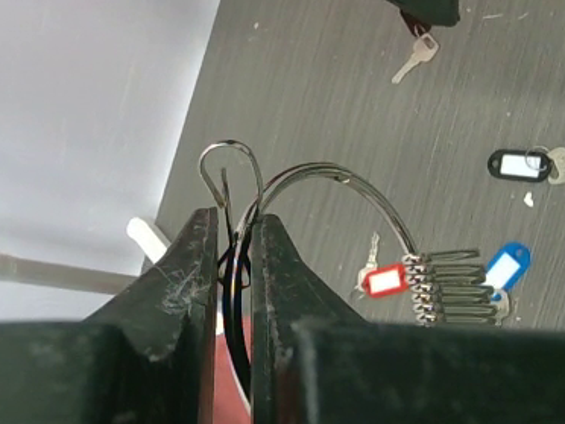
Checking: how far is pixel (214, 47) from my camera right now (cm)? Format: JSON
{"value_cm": 78.8}
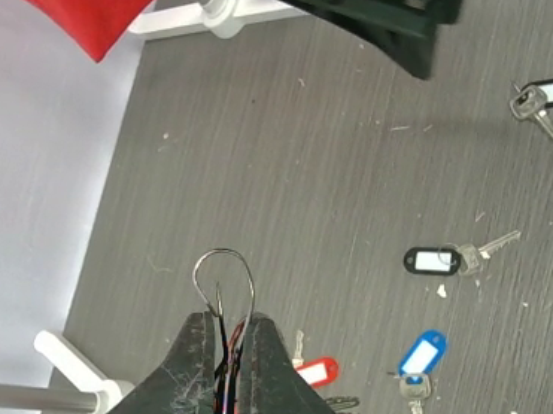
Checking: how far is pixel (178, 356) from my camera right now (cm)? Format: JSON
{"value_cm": 10.8}
